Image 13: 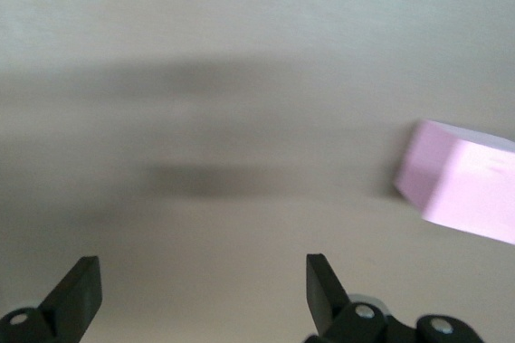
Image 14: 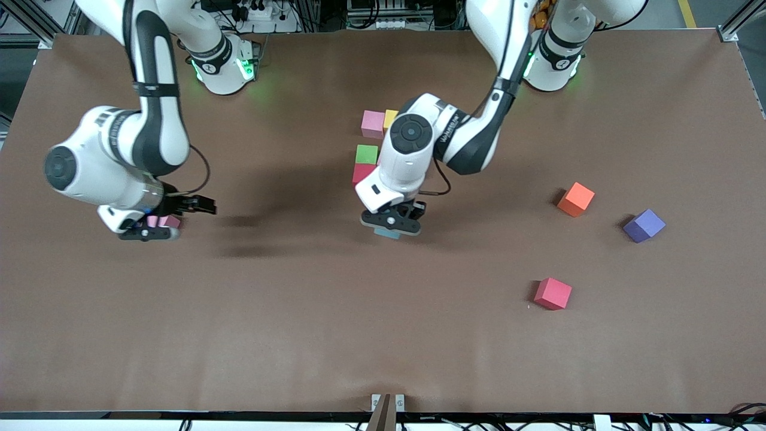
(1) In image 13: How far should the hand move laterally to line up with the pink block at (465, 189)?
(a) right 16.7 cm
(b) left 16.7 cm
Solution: (a) right 16.7 cm
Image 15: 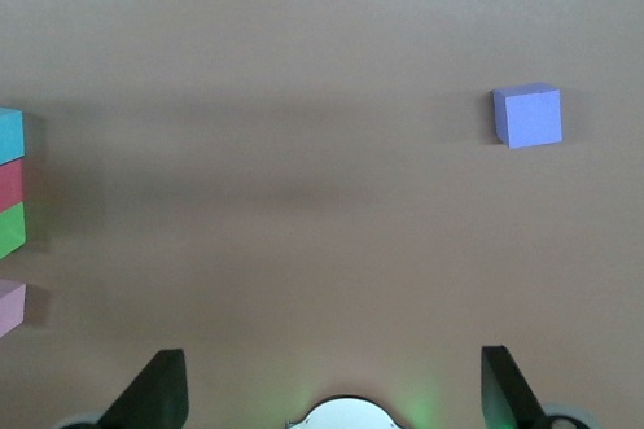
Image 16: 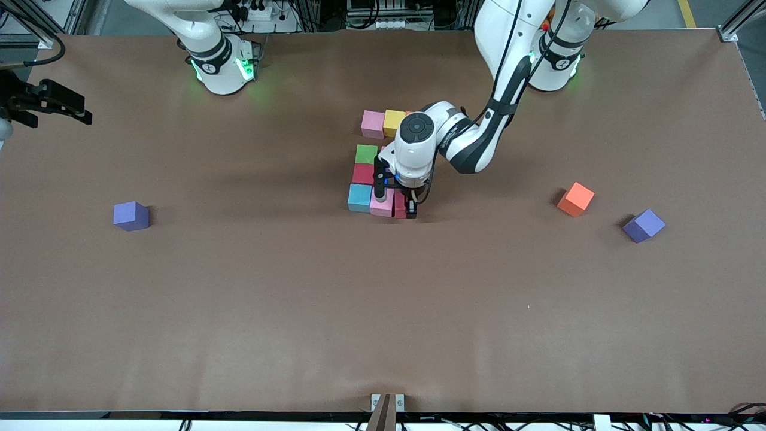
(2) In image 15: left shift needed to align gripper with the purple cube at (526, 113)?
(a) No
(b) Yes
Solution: (a) No
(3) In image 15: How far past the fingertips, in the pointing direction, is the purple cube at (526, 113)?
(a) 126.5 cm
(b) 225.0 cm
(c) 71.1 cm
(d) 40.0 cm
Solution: (d) 40.0 cm
